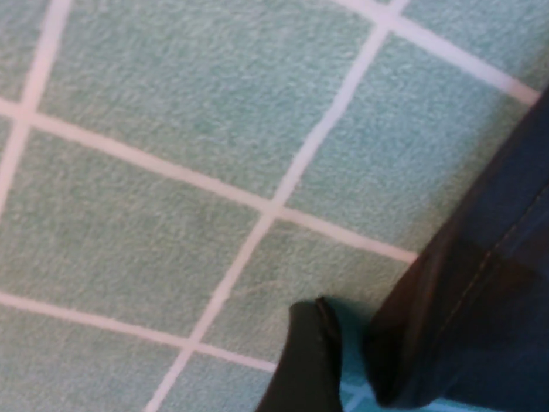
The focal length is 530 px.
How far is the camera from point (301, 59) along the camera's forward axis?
9.2cm

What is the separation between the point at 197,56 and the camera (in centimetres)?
8.8

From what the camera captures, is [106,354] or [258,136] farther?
[106,354]

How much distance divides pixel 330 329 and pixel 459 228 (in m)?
0.03

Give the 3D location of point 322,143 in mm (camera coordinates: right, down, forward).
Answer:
(9, -12, 101)

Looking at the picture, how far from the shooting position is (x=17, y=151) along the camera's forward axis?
9.1 centimetres

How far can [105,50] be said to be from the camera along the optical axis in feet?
0.28

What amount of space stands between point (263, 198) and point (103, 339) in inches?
1.94

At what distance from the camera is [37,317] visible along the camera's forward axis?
4.35 inches

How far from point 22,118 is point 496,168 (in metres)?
0.09

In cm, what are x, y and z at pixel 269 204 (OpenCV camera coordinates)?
(-0.1, 0.0, 10.6)

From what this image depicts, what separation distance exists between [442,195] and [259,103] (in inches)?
1.75

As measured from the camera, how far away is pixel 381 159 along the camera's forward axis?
105 mm

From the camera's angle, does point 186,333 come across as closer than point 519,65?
No

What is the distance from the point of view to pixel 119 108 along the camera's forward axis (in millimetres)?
91

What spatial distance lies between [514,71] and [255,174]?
5.1 cm

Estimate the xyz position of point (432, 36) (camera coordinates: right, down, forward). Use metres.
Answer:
(0.027, -0.029, 0.094)

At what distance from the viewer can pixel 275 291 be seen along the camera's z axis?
0.12 metres

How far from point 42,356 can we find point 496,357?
0.11m

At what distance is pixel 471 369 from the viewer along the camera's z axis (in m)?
0.14
